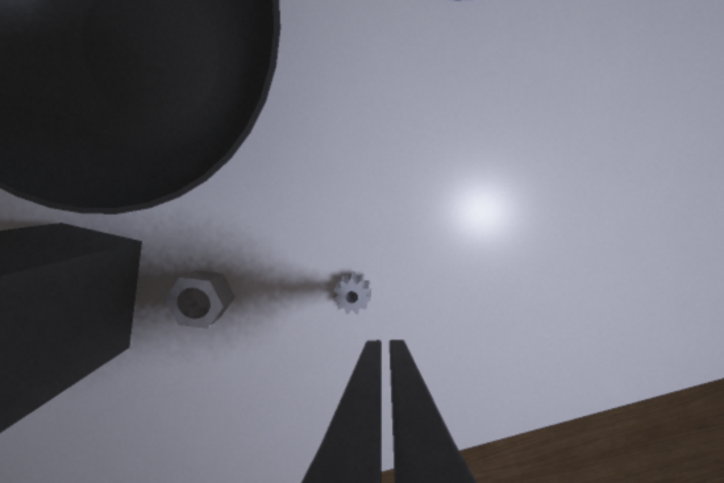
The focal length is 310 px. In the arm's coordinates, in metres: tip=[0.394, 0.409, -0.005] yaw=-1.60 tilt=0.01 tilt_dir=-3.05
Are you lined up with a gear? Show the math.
Gear: at (352, 298)
Spot straight below the gripper: (383, 284)
Error right in the image: about -0.022 m
Error up in the image: about -0.006 m
Image right, in the arm's axes = (cos(yaw), sin(yaw)) = (cos(-1.60), sin(-1.60)) = (-0.029, -1.000)
Image up, in the arm's axes = (-sin(yaw), cos(yaw)) = (1.000, -0.029)
Move = error right * image right + error up * image up = -0.022 * (-0.029, -1.000) + (-0.006) * (1.000, -0.029) = (-0.005, 0.022) m
Target = tip + move = (0.394, 0.409) + (-0.005, 0.022) = (0.389, 0.431) m
Length of the move = sqrt((-0.005)^2 + 0.022^2) = 0.023 m
Lined up (within 0.02 m)? 0.023 >= 0.02, so no
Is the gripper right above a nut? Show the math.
Nut: at (188, 304)
Spot straight below the gripper: (383, 284)
Error right in the image: about -0.130 m
Error up in the image: about -0.008 m
Image right, in the arm's axes = (cos(yaw), sin(yaw)) = (cos(-1.60), sin(-1.60)) = (-0.029, -1.000)
Image up, in the arm's axes = (-sin(yaw), cos(yaw)) = (1.000, -0.029)
Move = error right * image right + error up * image up = -0.130 * (-0.029, -1.000) + (-0.008) * (1.000, -0.029) = (-0.004, 0.130) m
Target = tip + move = (0.394, 0.409) + (-0.004, 0.130) = (0.390, 0.539) m
Length of the move = sqrt((-0.004)^2 + 0.130^2) = 0.130 m
Lined up (within 0.02 m)? 0.130 >= 0.02, so no
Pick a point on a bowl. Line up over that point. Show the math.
Bowl: at (115, 55)
Spot straight below the gripper: (383, 284)
Error right in the image: about -0.155 m
Error up in the image: about 0.147 m
Image right, in the arm's axes = (cos(yaw), sin(yaw)) = (cos(-1.60), sin(-1.60)) = (-0.029, -1.000)
Image up, in the arm's axes = (-sin(yaw), cos(yaw)) = (1.000, -0.029)
Move = error right * image right + error up * image up = -0.155 * (-0.029, -1.000) + 0.147 * (1.000, -0.029) = (0.151, 0.151) m
Target = tip + move = (0.394, 0.409) + (0.151, 0.151) = (0.545, 0.560) m
Length of the move = sqrt(0.151^2 + 0.151^2) = 0.214 m
Already lined up (within 0.02 m)? 0.214 >= 0.02, so no
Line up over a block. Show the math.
Block: at (42, 316)
Spot straight below the gripper: (383, 284)
Error right in the image: about -0.167 m
Error up in the image: about 0.009 m (measured parallel to the ground, though from here the point appears below the landing spot)
Image right, in the arm's axes = (cos(yaw), sin(yaw)) = (cos(-1.60), sin(-1.60)) = (-0.029, -1.000)
Image up, in the arm's axes = (-sin(yaw), cos(yaw)) = (1.000, -0.029)
Move = error right * image right + error up * image up = -0.167 * (-0.029, -1.000) + 0.009 * (1.000, -0.029) = (0.014, 0.167) m
Target = tip + move = (0.394, 0.409) + (0.014, 0.167) = (0.408, 0.576) m
Length of the move = sqrt(0.014^2 + 0.167^2) = 0.168 m
Already lined up (within 0.02 m)? 0.168 >= 0.02, so no
